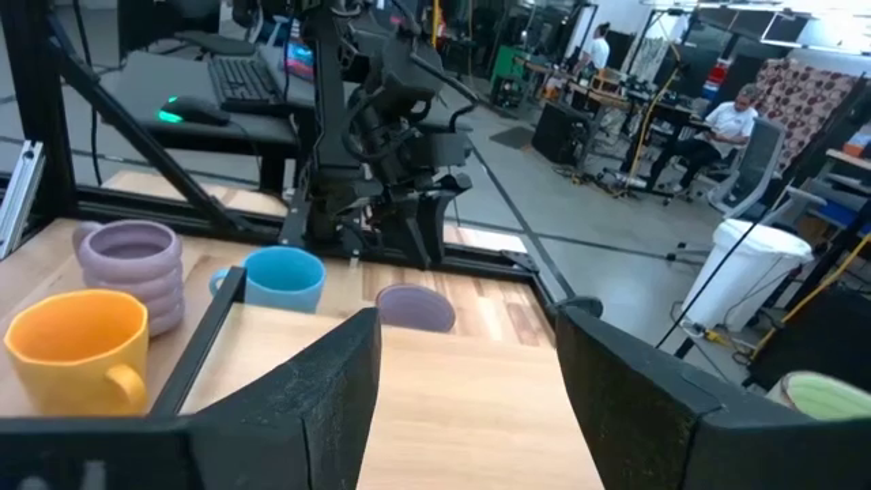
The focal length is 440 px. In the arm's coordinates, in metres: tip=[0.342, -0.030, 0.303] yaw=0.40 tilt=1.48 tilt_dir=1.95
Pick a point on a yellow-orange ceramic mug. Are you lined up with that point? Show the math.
Yellow-orange ceramic mug: pixel (76, 338)
Where the gripper would land if lowered vertically: below the picture
Offset right in the picture: about -0.259 m
Offset up in the picture: about 0.209 m
Picture right, in the arm's axes = (cos(yaw), sin(yaw)) = (cos(0.40), sin(0.40)) = (0.921, 0.389)
Picture up, in the arm's axes = (-sin(yaw), cos(yaw)) = (-0.389, 0.921)
Move = offset right * picture right + offset up * picture up = -0.259 * (0.921, 0.389) + 0.209 * (-0.389, 0.921) = (-0.320, 0.092) m
Goal = tip + move = (0.342, -0.030) + (-0.320, 0.092) = (0.022, 0.062) m
Distance to move = sqrt((-0.320)^2 + 0.092^2) = 0.333 m
Lined up (within 0.02 m)? 0.333 >= 0.02, so no
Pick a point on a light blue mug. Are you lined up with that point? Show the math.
Light blue mug: pixel (286, 272)
Where the gripper would land if lowered vertically: below the picture
Offset right in the picture: about -0.125 m
Offset up in the picture: about 0.354 m
Picture right, in the arm's axes = (cos(yaw), sin(yaw)) = (cos(0.40), sin(0.40)) = (0.921, 0.389)
Picture up, in the arm's axes = (-sin(yaw), cos(yaw)) = (-0.389, 0.921)
Move = offset right * picture right + offset up * picture up = -0.125 * (0.921, 0.389) + 0.354 * (-0.389, 0.921) = (-0.253, 0.277) m
Goal = tip + move = (0.342, -0.030) + (-0.253, 0.277) = (0.089, 0.247) m
Distance to move = sqrt((-0.253)^2 + 0.277^2) = 0.375 m
Lined up (within 0.02 m)? 0.375 >= 0.02, so no
